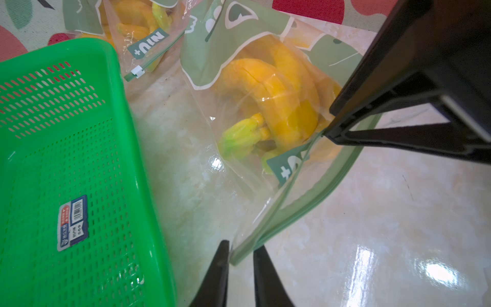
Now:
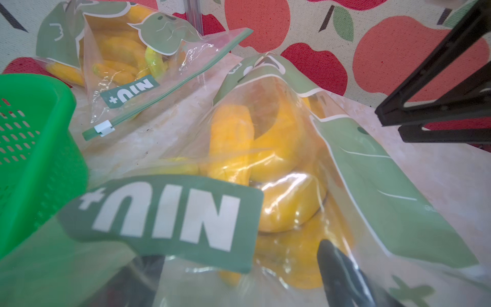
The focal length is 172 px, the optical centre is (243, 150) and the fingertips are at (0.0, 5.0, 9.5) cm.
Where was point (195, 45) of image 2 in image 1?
out of view
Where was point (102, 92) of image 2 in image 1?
[128, 47]
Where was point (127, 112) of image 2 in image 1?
[149, 58]
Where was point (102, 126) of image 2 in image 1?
[136, 69]
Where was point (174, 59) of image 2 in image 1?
[176, 10]
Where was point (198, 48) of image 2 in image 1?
out of view
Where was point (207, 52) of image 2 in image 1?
out of view
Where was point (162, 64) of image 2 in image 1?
[167, 18]
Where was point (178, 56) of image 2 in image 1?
[179, 7]
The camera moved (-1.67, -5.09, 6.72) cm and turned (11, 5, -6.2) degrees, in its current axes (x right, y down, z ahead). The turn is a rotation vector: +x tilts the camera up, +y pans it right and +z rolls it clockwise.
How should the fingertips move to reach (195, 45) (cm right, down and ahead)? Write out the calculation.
In image 1: out of view, so can't triangulate
Depth ≈ 25.2 cm
Right of the camera ≈ -7.0 cm
Down from the camera ≈ -14.3 cm
From the fingertips = (right, down, depth) - fingertips = (-7.0, -14.3, 25.2) - (0.0, 5.0, 9.5) = (-7.0, -19.3, 15.7) cm
Between the fingers? no
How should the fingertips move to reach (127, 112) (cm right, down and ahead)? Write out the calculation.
In image 1: (149, 58)
Lens distortion: small, but non-square pixels can throw off triangulation
Depth ≈ 18.7 cm
Right of the camera ≈ -12.6 cm
Down from the camera ≈ -3.9 cm
From the fingertips = (right, down, depth) - fingertips = (-12.6, -3.9, 18.7) - (0.0, 5.0, 9.5) = (-12.6, -8.9, 9.2) cm
Between the fingers? no
